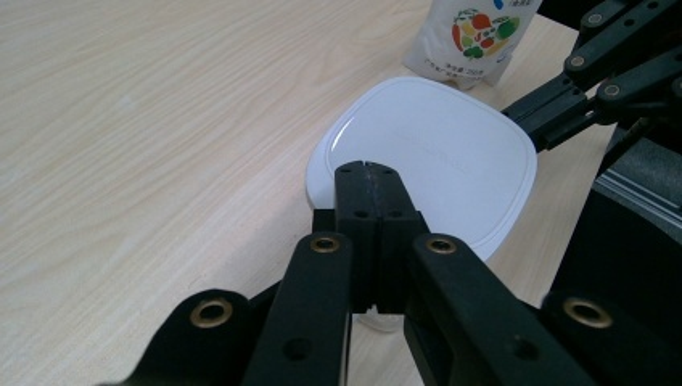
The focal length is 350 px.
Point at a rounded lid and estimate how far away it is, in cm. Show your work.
Position in the image: (438, 158)
Edge pixels: (327, 130), (529, 192)
Span in pixels = sqrt((529 - 327)^2 + (192 - 130)^2) = 211 px
True span: about 7.3 cm
Distance = focal length * true span / span in pixels = 350 * 7.3 / 211 = 12.1 cm
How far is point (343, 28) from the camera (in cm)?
37.8
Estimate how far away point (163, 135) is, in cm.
27.3
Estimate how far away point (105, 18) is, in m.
0.348
